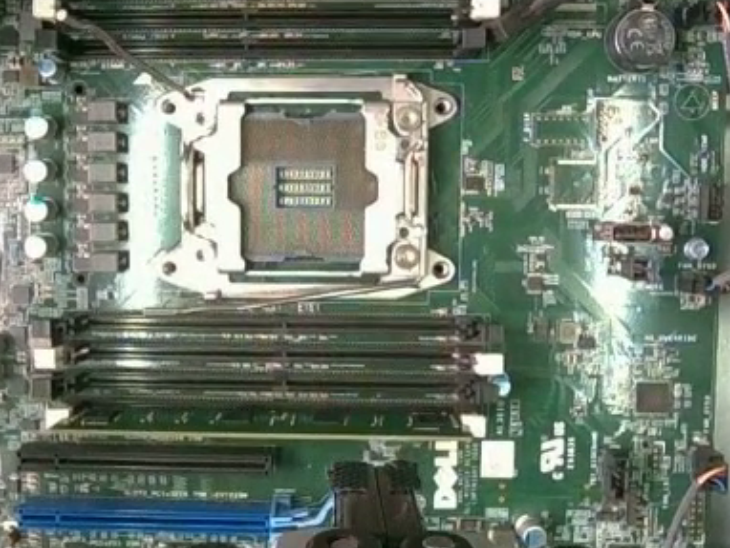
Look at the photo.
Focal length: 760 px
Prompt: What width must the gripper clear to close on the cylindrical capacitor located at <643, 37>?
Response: 0.9 inches

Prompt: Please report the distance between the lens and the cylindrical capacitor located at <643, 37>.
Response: 9.8 inches

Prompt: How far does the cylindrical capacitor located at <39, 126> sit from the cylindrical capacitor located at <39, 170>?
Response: 0.6 inches

